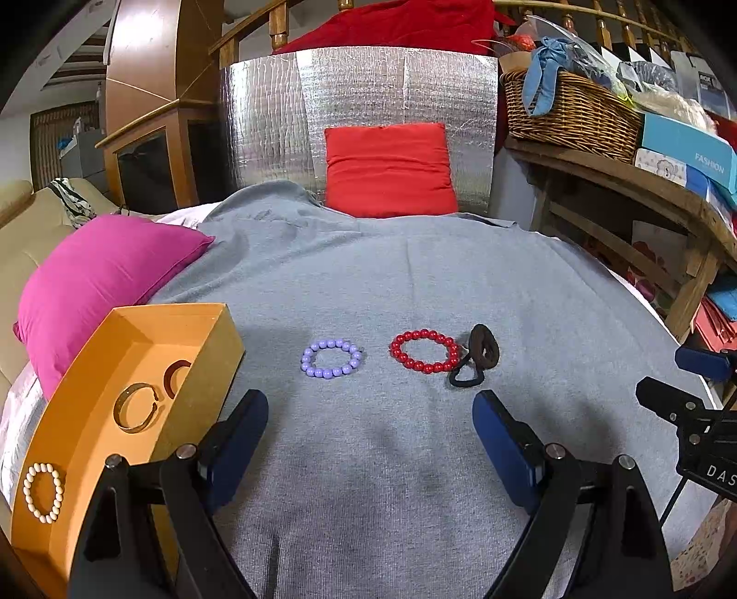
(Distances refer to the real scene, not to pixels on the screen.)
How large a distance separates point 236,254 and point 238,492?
442 millimetres

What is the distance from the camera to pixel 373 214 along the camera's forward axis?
0.755 meters

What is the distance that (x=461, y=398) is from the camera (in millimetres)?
231

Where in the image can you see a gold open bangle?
(137, 407)

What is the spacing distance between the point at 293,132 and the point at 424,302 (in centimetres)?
86.5

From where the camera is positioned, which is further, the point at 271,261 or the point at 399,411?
the point at 271,261

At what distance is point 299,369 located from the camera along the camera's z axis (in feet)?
0.890

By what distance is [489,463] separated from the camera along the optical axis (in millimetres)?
178

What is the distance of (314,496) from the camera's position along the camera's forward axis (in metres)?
0.167

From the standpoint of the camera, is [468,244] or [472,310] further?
[468,244]

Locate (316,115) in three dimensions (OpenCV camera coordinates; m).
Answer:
(-0.182, -0.699, 0.794)

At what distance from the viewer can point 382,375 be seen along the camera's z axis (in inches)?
10.21

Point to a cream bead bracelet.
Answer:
[43, 492]

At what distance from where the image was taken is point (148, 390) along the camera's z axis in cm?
22.9

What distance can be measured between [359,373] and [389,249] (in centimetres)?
29.5

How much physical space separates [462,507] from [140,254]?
1.689ft

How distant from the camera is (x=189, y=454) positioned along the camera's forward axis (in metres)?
0.065

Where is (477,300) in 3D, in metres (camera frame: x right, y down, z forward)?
(0.144, -0.020, 0.353)
